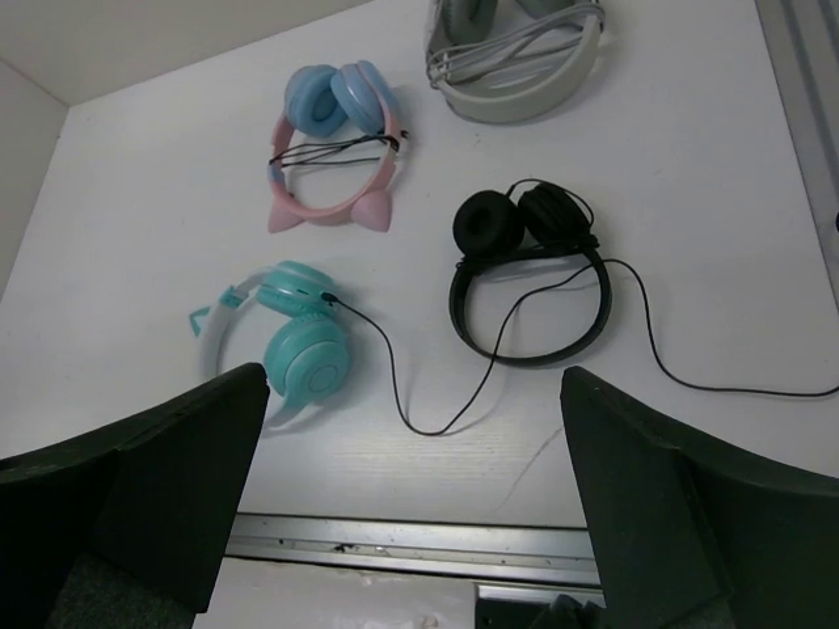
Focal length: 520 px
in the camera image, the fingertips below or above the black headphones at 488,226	below
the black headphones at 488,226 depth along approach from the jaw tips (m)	0.298
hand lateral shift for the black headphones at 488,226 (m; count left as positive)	-0.058
